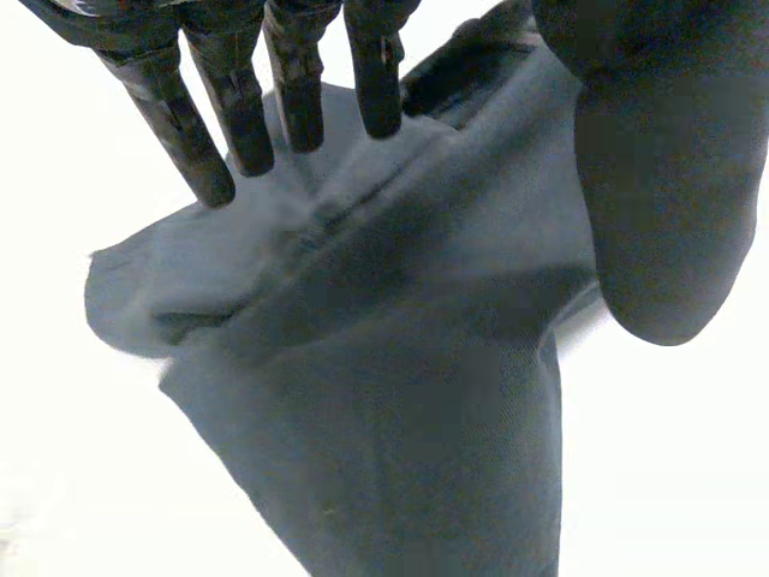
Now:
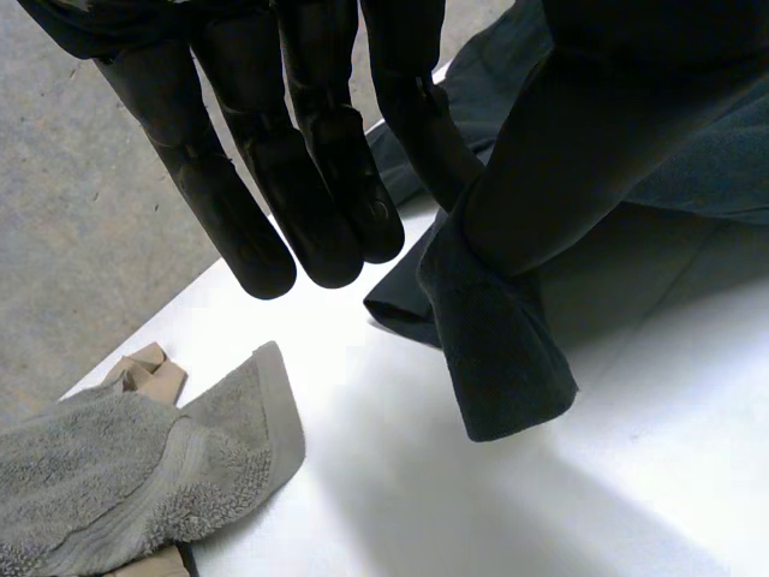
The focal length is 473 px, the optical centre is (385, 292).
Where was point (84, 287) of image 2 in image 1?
out of view
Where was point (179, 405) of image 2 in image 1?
out of view
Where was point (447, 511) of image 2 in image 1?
out of view
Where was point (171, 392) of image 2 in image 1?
out of view
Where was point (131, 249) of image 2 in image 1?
out of view
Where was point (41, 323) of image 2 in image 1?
out of view
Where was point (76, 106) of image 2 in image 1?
out of view
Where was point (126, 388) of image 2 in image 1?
out of view
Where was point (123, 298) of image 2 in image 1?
out of view
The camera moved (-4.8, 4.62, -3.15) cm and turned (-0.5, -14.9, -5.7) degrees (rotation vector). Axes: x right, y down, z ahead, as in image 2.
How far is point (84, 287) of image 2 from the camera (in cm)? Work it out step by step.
In image 1: out of view, so can't triangulate
Depth by eye ~ 56.7 cm
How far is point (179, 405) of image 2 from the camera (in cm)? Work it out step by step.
In image 1: out of view, so can't triangulate
Depth by eye ~ 38.4 cm
